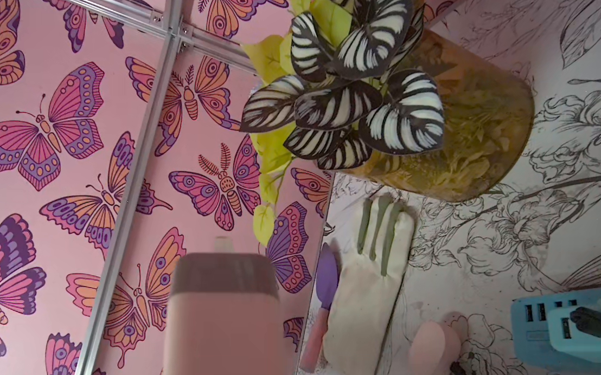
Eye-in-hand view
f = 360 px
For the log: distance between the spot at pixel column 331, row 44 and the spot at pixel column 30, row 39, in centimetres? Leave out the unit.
67.1
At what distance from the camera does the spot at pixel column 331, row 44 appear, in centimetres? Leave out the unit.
32.2
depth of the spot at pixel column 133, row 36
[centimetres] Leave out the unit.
74.1
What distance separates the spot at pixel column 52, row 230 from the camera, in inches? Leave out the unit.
24.6
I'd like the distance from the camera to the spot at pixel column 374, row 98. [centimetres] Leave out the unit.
28.2
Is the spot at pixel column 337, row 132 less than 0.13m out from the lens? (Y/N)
N
